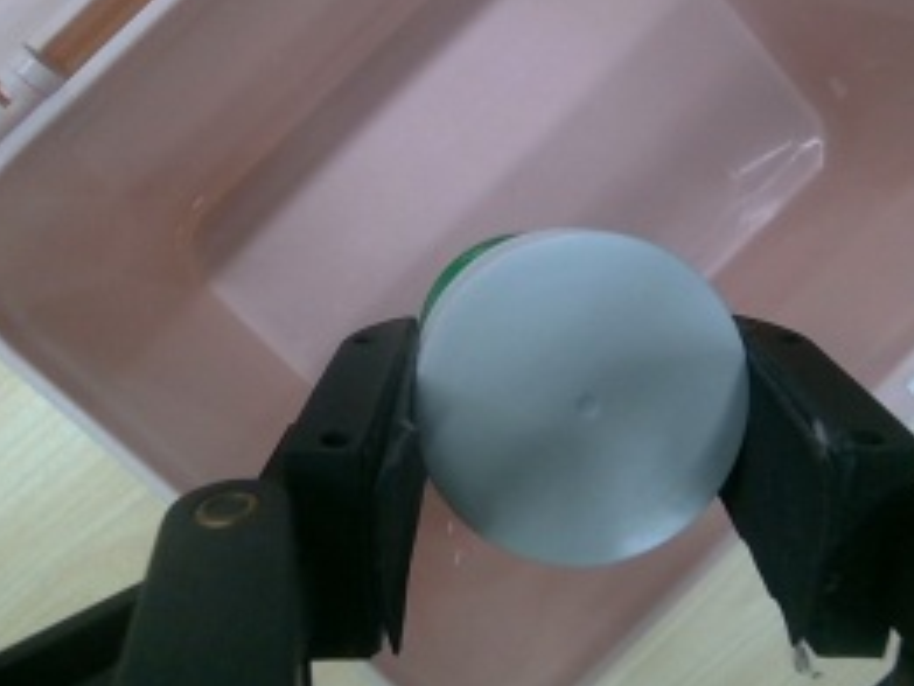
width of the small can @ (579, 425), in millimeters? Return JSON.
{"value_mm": 39}
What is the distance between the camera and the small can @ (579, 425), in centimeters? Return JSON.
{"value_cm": 8.9}
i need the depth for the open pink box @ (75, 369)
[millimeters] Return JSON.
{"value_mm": 153}
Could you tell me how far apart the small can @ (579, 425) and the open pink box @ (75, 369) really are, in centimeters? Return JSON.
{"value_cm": 11.4}
